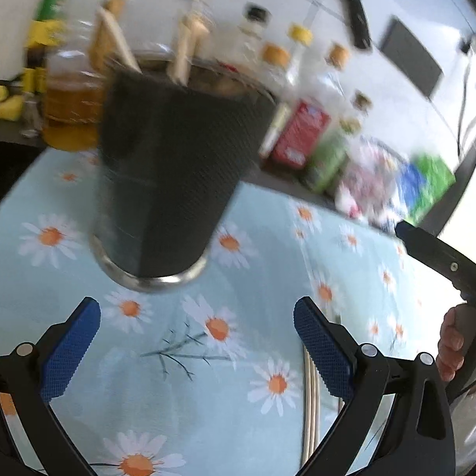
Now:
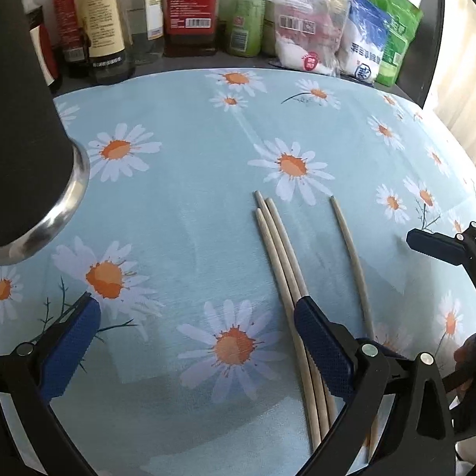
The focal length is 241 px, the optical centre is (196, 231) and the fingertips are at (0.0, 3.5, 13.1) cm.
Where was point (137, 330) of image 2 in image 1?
[231, 363]
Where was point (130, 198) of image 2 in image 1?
[237, 283]
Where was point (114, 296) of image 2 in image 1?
[221, 340]
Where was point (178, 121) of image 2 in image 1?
[268, 238]
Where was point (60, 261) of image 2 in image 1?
[187, 307]
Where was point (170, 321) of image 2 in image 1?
[250, 363]
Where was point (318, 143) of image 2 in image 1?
[343, 279]
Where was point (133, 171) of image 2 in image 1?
[240, 265]
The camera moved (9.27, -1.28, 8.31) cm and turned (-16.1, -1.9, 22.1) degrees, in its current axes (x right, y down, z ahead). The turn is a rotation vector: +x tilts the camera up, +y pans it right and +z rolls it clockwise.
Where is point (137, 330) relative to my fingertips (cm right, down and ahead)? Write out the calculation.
Same point in image 1: (231, 363)
Lens distortion: too large to triangulate
Depth by eye ≈ 11.0 cm
Right of the camera ≈ -2.9 cm
Down from the camera ≈ 4.9 cm
From the fingertips = (right, down, depth) - fingertips = (-2.9, 4.9, 11.0) - (0.0, 3.5, 13.1) = (-2.9, 1.4, -2.1) cm
If I closed now, would that point be between the fingertips? maybe
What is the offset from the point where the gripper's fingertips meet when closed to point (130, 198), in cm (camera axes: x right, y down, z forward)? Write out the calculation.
Same point in image 1: (237, 283)
Lens distortion: small
Corrected for the turn = (237, 283) rotated by (16.1, 1.9, -22.1) degrees = (248, 196)
Parallax in x = 248 - 130 = 118 px
Pixels from centre = 248 - 196 = 52 px
Depth = (focal length * move right - pixels from centre * move ahead) / parallax = (241 * 9.27 - 52 * 8.31) / 118 = (2234.07 - 432.12) / 118 = 1801.95 / 118 = 15.3 cm
Right of the camera ≈ -4.3 cm
Down from the camera ≈ -2.2 cm
From the fingertips = (right, down, depth) - fingertips = (-4.3, -2.2, 15.3) - (0.0, 3.5, 13.1) = (-4.3, -5.7, 2.2) cm
If I closed now, would that point be between the fingertips? no
